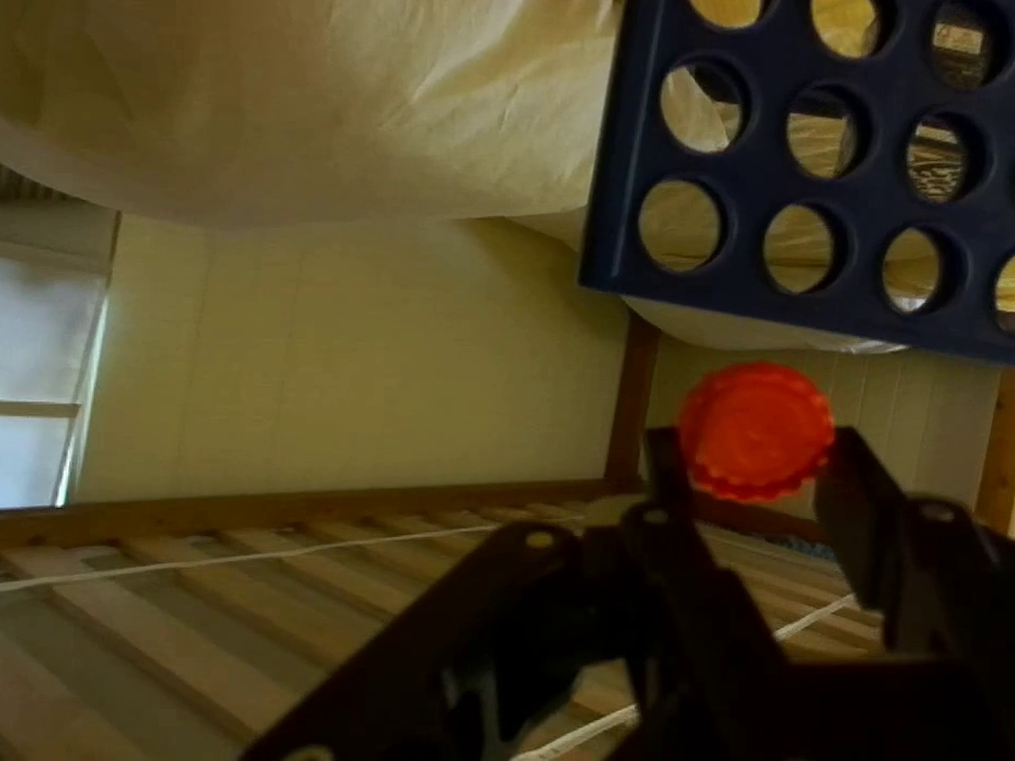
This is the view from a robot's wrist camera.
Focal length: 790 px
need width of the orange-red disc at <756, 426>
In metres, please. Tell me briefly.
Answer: The real-world width of the orange-red disc at <756, 426> is close to 0.031 metres.
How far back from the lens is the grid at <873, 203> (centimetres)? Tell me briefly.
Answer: The distance between the lens and the grid at <873, 203> is 21.7 centimetres.
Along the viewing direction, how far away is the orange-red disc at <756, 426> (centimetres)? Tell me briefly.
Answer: In camera coordinates, the orange-red disc at <756, 426> has a depth of 15.8 centimetres.
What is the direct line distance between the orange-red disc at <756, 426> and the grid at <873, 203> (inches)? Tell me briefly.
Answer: The 3D distance between the orange-red disc at <756, 426> and the grid at <873, 203> comes to 3.7 inches.
